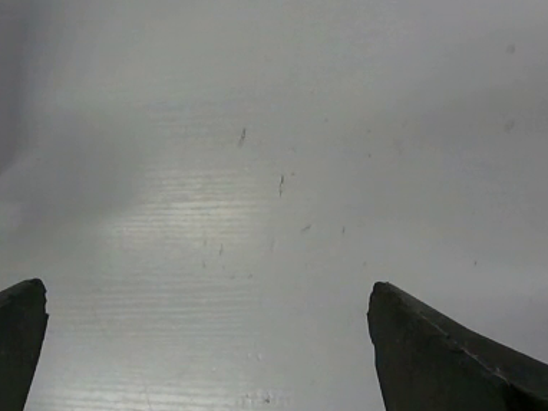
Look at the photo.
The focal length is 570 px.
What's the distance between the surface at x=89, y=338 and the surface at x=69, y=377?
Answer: 2.9 centimeters
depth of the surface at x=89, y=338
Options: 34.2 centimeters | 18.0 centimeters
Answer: 34.2 centimeters
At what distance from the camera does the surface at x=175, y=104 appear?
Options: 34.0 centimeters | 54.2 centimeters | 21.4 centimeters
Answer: 34.0 centimeters
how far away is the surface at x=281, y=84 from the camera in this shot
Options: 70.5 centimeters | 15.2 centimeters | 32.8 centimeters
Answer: 32.8 centimeters
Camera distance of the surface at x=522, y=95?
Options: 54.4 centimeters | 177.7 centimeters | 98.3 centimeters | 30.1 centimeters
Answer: 30.1 centimeters
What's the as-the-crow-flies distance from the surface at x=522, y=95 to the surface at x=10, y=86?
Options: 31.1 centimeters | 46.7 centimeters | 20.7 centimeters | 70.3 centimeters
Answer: 31.1 centimeters
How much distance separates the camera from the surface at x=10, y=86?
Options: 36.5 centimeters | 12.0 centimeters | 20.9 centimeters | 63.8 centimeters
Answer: 36.5 centimeters
